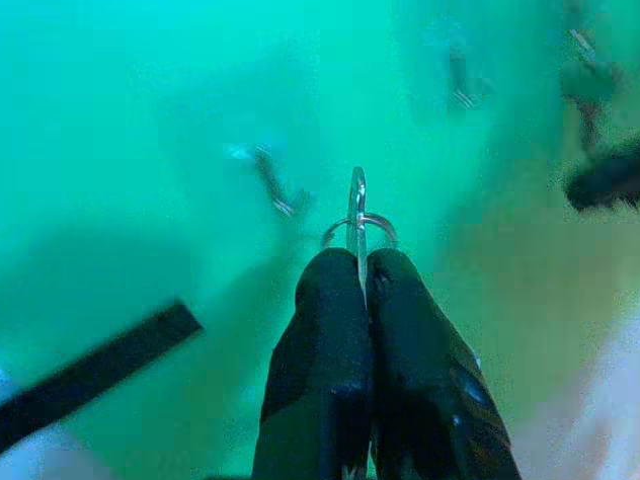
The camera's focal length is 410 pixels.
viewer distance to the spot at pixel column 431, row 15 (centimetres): 14.9
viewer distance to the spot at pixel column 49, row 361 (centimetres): 11.7
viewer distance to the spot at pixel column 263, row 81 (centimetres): 12.2
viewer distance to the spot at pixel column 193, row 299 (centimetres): 13.2
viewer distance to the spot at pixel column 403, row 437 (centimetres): 6.1
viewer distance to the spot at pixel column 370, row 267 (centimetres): 8.8
